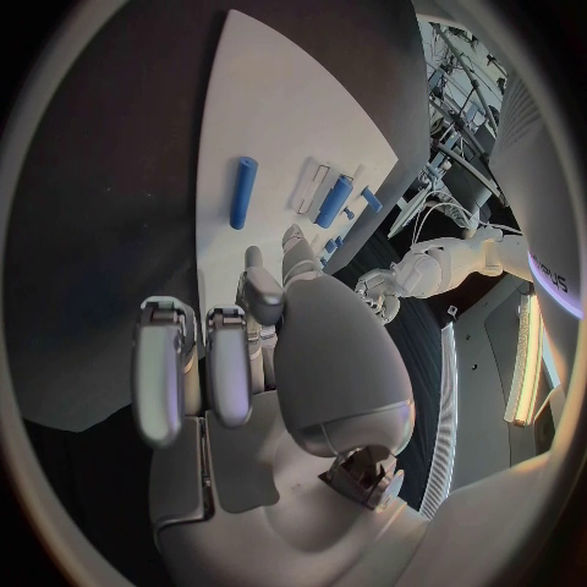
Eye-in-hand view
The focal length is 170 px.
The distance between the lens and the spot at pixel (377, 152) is 0.205 meters.
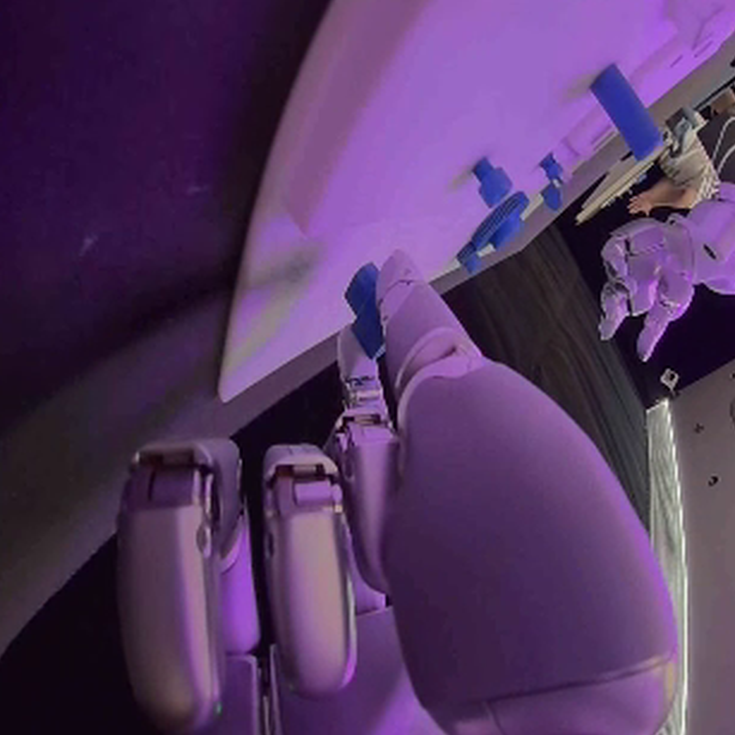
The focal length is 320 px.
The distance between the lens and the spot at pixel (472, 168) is 0.123 meters.
